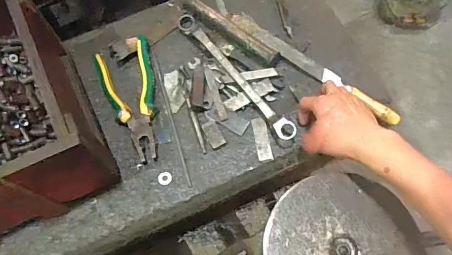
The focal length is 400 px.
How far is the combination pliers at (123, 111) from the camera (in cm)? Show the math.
Opposite edges: (138, 36), (145, 164)
True size across the view ≈ 18.4 cm
Apparent size = sqrt((145 - 138)^2 + (164 - 36)^2) = 128 px
Distance = focal length * true size / apparent size = 400 * 18.4 / 128 = 57.5 cm
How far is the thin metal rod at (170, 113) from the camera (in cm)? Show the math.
Opposite edges: (152, 52), (190, 187)
True size across the view ≈ 20.1 cm
Apparent size = sqrt((190 - 152)^2 + (187 - 52)^2) = 140 px
Distance = focal length * true size / apparent size = 400 * 20.1 / 140 = 57.4 cm
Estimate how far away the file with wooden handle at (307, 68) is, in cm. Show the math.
Opposite edges: (228, 14), (399, 123)
True size across the view ≈ 29.5 cm
Apparent size = sqrt((399 - 228)^2 + (123 - 14)^2) = 203 px
Distance = focal length * true size / apparent size = 400 * 29.5 / 203 = 58.1 cm
